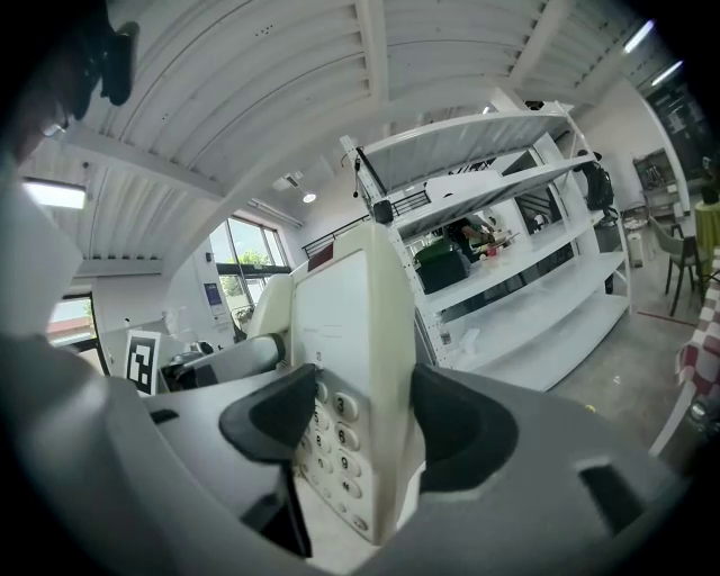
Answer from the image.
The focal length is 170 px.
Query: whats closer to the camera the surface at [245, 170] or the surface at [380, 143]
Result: surface at [380, 143]
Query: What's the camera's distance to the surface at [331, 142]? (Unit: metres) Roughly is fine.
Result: 1.4
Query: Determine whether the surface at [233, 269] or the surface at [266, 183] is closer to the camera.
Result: surface at [266, 183]
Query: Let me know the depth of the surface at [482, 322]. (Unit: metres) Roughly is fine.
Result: 1.0
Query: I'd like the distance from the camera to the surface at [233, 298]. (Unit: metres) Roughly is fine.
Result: 3.6
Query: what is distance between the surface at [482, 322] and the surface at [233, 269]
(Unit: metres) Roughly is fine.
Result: 5.1
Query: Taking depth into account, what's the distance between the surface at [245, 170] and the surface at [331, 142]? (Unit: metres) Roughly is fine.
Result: 1.0
